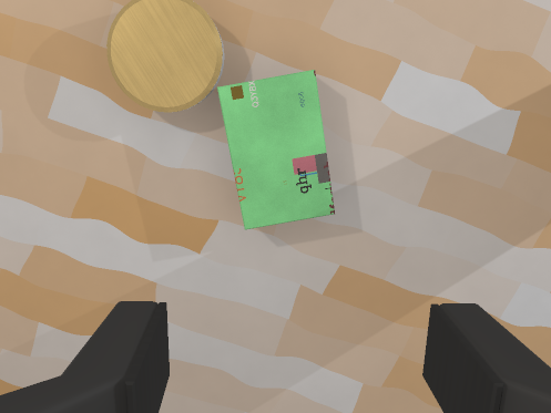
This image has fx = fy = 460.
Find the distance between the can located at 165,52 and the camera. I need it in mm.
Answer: around 332 mm
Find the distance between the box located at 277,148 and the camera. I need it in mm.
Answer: around 351 mm
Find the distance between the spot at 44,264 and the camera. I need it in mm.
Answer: around 404 mm
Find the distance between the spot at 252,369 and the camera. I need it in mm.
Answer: around 444 mm
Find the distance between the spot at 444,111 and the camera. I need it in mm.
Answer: around 391 mm
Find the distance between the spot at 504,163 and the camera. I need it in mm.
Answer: around 406 mm
